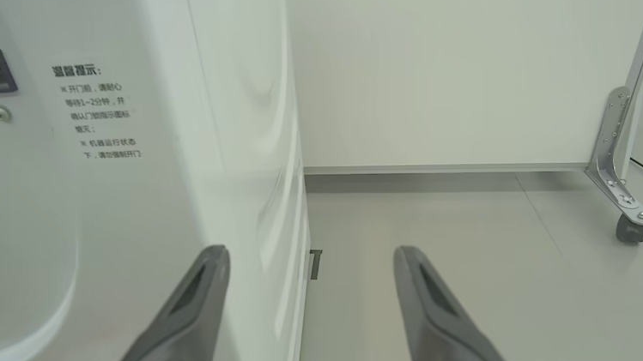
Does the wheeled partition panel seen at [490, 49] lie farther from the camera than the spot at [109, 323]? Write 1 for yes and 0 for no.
1
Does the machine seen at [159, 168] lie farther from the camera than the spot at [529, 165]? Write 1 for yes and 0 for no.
0
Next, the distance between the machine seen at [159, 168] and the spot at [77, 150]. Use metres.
0.039 metres
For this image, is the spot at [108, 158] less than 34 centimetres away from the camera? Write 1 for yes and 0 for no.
1
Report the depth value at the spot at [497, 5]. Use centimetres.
71.6 centimetres
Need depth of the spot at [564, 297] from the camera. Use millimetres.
650 millimetres
